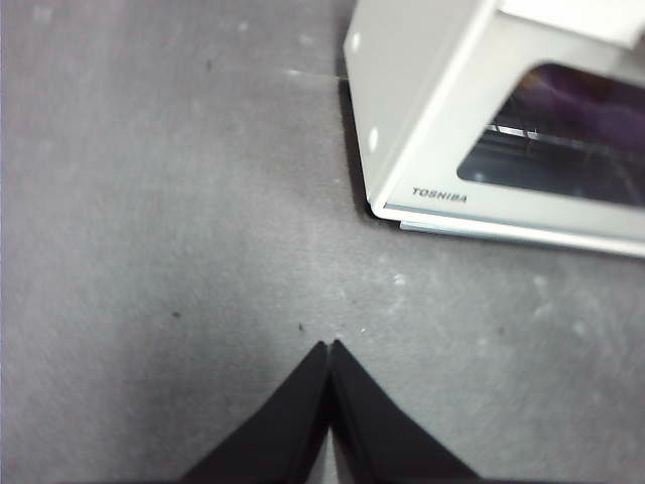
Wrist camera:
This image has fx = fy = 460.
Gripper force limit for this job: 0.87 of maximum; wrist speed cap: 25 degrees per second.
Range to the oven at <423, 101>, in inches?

10.1 inches

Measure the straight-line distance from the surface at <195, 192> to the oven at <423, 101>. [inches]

6.6 inches

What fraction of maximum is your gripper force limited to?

0.87 of maximum

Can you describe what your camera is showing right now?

I see a scuffed grey surface with part of a white Toshiba oven at the upper right and the dark tips of my gripper at the bottom.

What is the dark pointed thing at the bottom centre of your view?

It is the tips of my own gripper.

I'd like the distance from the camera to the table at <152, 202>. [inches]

12.1 inches

